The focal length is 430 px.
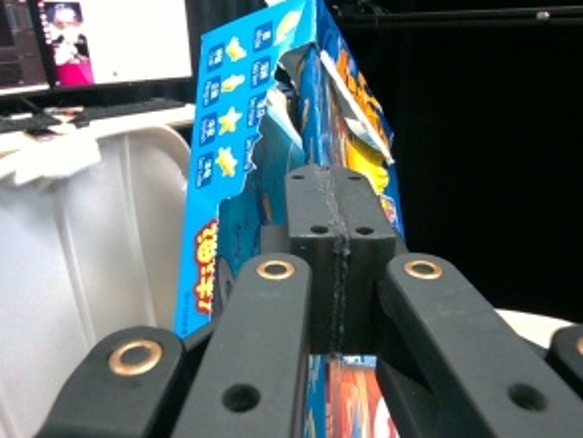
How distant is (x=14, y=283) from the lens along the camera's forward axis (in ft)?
0.33

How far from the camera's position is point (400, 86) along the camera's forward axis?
1.40 meters

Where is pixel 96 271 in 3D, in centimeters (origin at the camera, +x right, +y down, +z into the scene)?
(-5.9, 1.6, 12.9)

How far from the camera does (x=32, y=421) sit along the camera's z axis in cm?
11.2

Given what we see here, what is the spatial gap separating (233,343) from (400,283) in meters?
0.03

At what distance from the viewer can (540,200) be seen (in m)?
1.15

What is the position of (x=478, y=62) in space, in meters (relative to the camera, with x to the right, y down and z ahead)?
(0.519, -0.434, 1.186)

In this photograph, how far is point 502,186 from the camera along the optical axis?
1.23 metres

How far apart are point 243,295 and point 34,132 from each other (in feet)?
5.34

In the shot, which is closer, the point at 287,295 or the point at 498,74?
the point at 287,295

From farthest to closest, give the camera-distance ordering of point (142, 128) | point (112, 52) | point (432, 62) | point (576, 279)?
point (112, 52) → point (432, 62) → point (576, 279) → point (142, 128)

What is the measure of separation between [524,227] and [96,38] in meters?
1.69

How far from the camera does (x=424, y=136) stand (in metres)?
1.38

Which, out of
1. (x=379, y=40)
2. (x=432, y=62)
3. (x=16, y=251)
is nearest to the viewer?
(x=16, y=251)

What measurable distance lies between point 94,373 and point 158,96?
2.19 meters

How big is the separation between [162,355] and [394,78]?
1.48m

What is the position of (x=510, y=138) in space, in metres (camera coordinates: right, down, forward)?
(0.600, -0.221, 1.175)

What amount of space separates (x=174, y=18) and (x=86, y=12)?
0.37 metres

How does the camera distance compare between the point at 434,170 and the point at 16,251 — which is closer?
the point at 16,251

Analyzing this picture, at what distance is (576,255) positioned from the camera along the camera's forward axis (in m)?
1.12

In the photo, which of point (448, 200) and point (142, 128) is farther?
point (448, 200)

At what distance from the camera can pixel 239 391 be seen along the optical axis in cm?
5.4

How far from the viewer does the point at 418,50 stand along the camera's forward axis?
1.32 m
